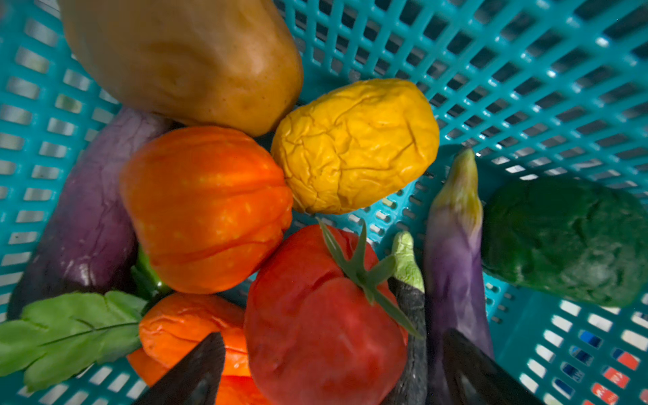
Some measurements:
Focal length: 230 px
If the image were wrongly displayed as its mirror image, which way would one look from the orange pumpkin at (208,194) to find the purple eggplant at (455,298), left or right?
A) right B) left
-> B
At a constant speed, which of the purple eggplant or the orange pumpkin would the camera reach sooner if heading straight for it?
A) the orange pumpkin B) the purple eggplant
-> A
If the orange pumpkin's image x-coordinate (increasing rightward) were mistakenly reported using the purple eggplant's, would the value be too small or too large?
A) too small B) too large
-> B
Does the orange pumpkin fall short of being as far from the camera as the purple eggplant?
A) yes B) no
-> A
